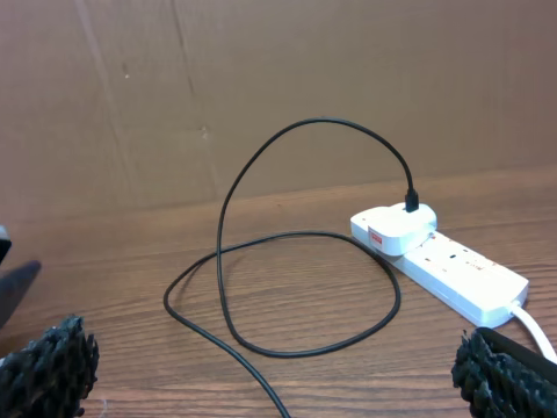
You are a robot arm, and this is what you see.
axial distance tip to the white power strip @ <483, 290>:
0.19 m
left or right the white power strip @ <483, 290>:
right
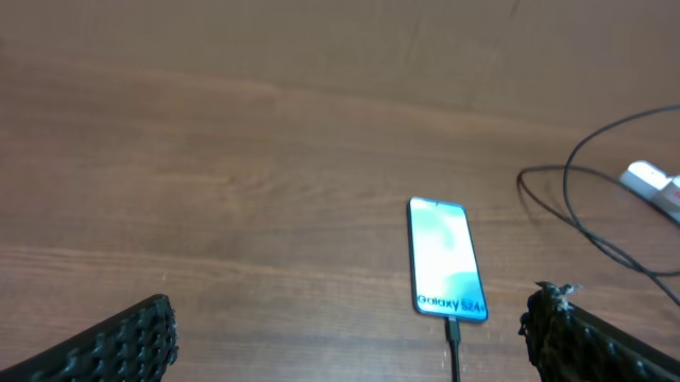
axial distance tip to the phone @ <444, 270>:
0.23 m
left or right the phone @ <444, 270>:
right
